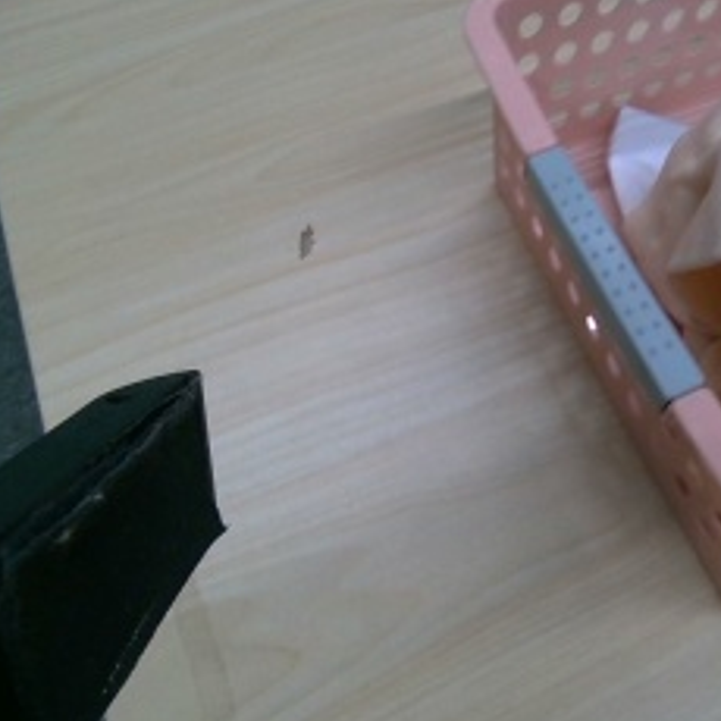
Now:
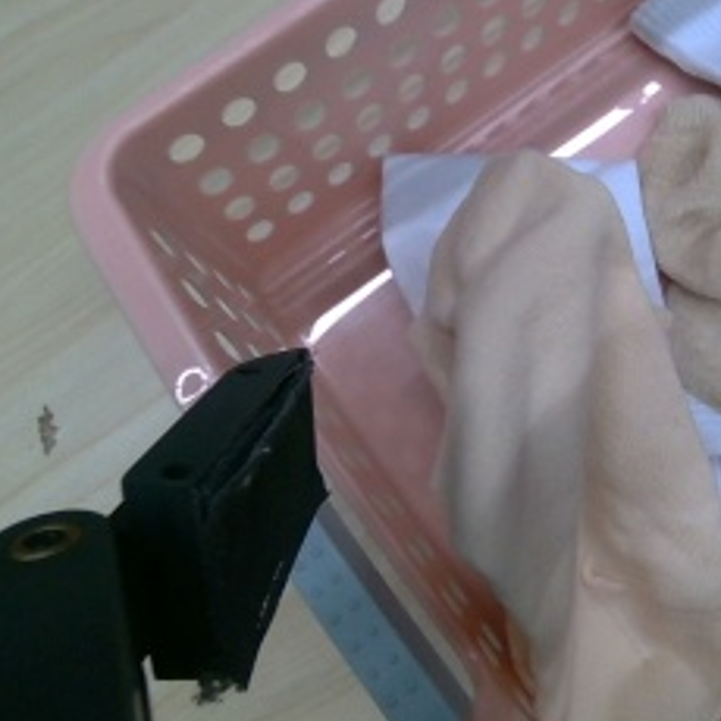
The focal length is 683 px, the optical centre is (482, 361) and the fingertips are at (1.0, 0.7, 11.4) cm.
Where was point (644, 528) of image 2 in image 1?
out of view
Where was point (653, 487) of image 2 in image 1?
out of view
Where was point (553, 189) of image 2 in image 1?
out of view
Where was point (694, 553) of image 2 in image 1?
out of view
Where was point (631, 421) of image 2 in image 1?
out of view
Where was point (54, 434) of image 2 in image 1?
[311, 245]
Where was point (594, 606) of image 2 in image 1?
out of view
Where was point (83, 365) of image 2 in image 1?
[345, 204]
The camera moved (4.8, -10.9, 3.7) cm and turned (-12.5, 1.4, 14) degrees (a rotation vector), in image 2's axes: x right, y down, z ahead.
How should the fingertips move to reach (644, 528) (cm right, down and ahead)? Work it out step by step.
Match in image 1: out of view, so can't triangulate
Estimated depth ≈ 16.3 cm
Right of the camera = (x - centre x) × depth / focal length = (644 - 482) × 16.3 / 683 = 3.9 cm
Down from the camera = (y - centre y) × depth / focal length = (528 - 361) × 16.3 / 683 = 4.0 cm
From the fingertips = (right, down, depth) - fingertips = (3.9, 4.0, 16.3) - (1.0, 0.7, 11.4) = (2.9, 3.3, 4.9) cm
Between the fingers? no
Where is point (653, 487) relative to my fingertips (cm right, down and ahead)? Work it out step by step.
Match in image 1: out of view, so can't triangulate
Estimated depth ≈ 16.1 cm
Right of the camera = (x - centre x) × depth / focal length = (653 - 482) × 16.1 / 683 = 4.0 cm
Down from the camera = (y - centre y) × depth / focal length = (487 - 361) × 16.1 / 683 = 3.0 cm
From the fingertips = (right, down, depth) - fingertips = (4.0, 3.0, 16.1) - (1.0, 0.7, 11.4) = (3.0, 2.3, 4.7) cm
Between the fingers? no
